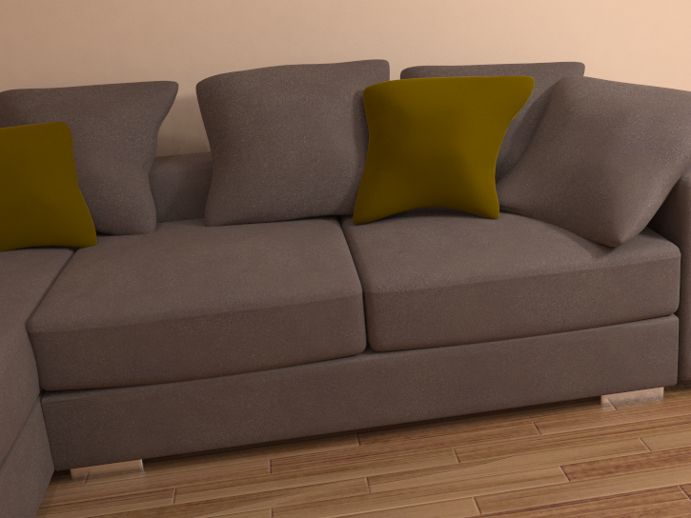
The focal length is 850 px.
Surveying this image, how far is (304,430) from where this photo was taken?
271 centimetres

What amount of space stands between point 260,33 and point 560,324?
1901 mm

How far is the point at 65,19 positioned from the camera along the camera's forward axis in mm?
3599

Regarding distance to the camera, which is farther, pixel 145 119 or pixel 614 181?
pixel 145 119

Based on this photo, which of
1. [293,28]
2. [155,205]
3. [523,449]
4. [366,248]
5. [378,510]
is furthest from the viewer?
[293,28]

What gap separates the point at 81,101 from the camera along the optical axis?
3343mm

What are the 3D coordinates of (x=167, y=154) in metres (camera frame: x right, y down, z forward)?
(-0.80, -0.47, 3.83)

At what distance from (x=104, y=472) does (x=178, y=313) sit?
1.97 feet

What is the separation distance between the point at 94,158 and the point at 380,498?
66.4 inches

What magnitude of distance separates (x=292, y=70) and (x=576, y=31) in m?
1.41

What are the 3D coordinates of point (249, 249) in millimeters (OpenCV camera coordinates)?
(-324, -31, 2863)

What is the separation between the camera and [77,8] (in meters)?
3.59

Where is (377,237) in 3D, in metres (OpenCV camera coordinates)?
(0.11, -0.07, 2.94)

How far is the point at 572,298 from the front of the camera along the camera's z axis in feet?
8.66

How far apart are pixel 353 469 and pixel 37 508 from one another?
91 centimetres

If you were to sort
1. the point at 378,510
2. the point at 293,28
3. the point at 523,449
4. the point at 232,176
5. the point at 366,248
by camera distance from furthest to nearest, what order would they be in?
the point at 293,28
the point at 232,176
the point at 366,248
the point at 523,449
the point at 378,510

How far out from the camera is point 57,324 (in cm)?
251

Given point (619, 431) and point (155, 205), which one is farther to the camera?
point (155, 205)

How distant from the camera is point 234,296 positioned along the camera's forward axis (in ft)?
8.37

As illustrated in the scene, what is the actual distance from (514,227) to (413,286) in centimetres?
50

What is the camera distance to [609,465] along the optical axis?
2.51 metres

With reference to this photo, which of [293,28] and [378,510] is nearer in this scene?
[378,510]

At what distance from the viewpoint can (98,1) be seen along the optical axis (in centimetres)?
359
